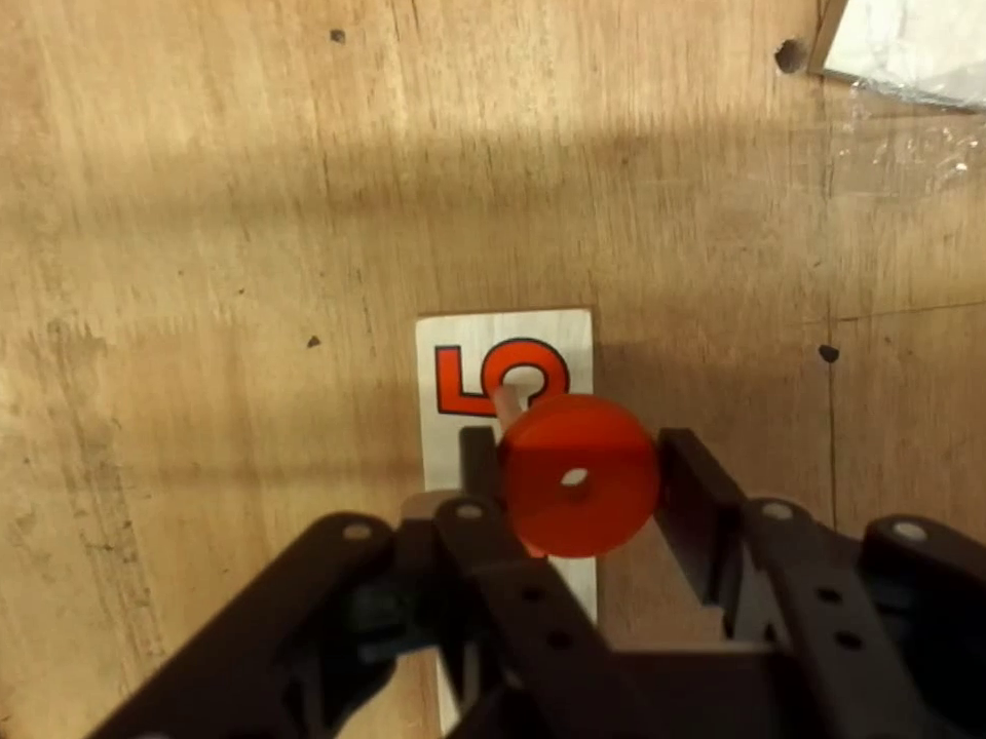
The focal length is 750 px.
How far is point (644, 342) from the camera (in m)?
0.237
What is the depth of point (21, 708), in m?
0.274
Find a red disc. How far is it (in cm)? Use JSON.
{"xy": [605, 497], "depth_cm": 15.9}
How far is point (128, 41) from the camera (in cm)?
22.5
